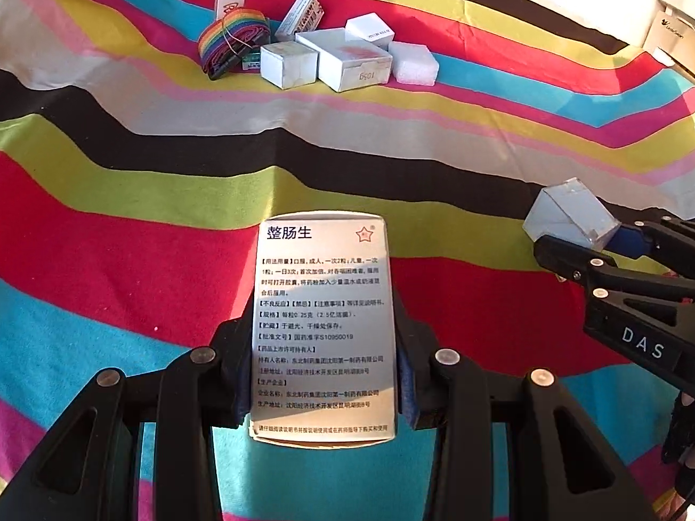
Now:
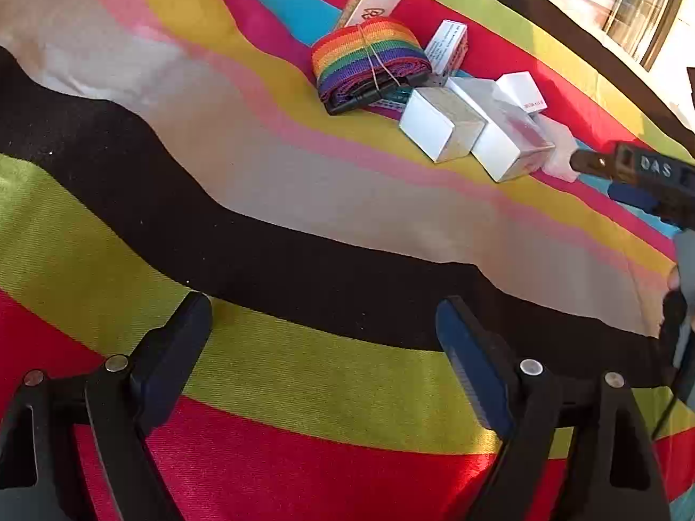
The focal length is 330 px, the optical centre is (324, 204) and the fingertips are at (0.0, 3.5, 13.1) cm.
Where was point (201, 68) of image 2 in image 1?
[121, 65]
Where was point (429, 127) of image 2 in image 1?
[271, 66]
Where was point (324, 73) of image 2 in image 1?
[202, 54]
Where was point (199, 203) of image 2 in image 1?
[118, 130]
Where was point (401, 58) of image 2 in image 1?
[242, 28]
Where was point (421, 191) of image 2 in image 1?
[262, 104]
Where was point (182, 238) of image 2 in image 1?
[106, 146]
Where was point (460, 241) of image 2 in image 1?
[277, 120]
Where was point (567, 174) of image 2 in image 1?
[424, 80]
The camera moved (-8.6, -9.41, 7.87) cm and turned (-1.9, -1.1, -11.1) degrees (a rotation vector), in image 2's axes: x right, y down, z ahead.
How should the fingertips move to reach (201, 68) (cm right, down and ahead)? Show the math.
Match in image 1: (121, 65)
Lens distortion: too large to triangulate
Depth by eye ≈ 15.8 cm
Right of the camera ≈ -6.6 cm
Down from the camera ≈ -7.4 cm
Offset = (right, down, depth) - fingertips = (-6.6, -7.4, 15.8) - (0.0, 3.5, 13.1) = (-6.6, -10.9, 2.7) cm
Is that point where the fingertips would close? no
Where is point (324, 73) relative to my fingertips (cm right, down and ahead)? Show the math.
Match in image 1: (202, 54)
Lens distortion: too large to triangulate
Depth by eye ≈ 21.4 cm
Right of the camera ≈ 0.0 cm
Down from the camera ≈ -9.1 cm
Offset = (right, down, depth) - fingertips = (0.0, -9.1, 21.4) - (0.0, 3.5, 13.1) = (0.0, -12.6, 8.3) cm
Is that point where the fingertips would close? no
